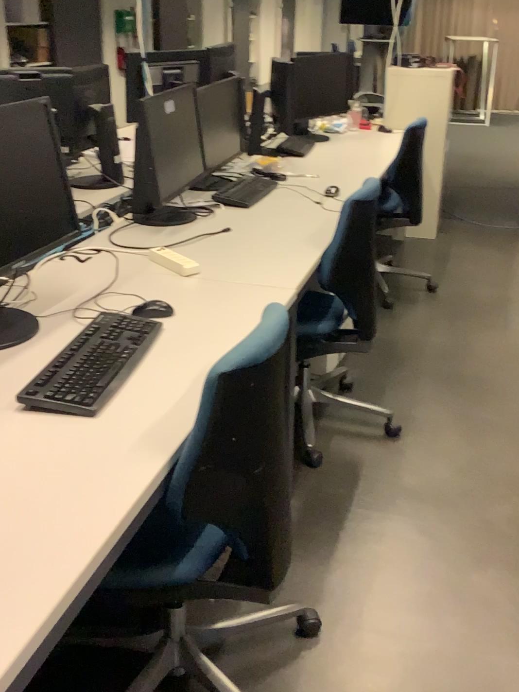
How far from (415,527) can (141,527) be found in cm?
119

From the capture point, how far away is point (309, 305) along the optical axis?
8.53 ft

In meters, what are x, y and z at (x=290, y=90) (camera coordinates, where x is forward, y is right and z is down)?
(4.32, 0.18, -1.46)

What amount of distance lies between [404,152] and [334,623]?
2802 mm

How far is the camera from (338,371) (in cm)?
318

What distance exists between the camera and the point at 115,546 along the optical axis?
1249 millimetres

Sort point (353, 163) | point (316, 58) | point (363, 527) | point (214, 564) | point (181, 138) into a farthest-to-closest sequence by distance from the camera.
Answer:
point (316, 58)
point (353, 163)
point (181, 138)
point (363, 527)
point (214, 564)

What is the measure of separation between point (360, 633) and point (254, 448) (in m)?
0.78

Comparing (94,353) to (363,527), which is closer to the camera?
(94,353)

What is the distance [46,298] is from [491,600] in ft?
4.72

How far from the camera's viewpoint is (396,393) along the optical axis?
10.4 feet

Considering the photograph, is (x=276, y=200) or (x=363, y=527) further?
(x=276, y=200)

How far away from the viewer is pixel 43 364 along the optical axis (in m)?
1.72

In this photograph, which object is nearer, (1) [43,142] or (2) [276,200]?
(1) [43,142]

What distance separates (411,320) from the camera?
12.8 ft

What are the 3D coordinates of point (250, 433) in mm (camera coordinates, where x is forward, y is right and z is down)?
(1469, -16, 164)

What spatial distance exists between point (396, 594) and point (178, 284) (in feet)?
3.43

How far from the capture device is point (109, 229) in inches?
108

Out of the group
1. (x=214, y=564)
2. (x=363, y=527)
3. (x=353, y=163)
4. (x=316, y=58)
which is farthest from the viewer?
(x=316, y=58)

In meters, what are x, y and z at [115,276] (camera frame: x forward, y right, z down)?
(2.27, -0.42, -0.20)

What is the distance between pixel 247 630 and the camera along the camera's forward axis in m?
1.98

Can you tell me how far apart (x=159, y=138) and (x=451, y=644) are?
6.49 feet

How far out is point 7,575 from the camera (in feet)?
3.65
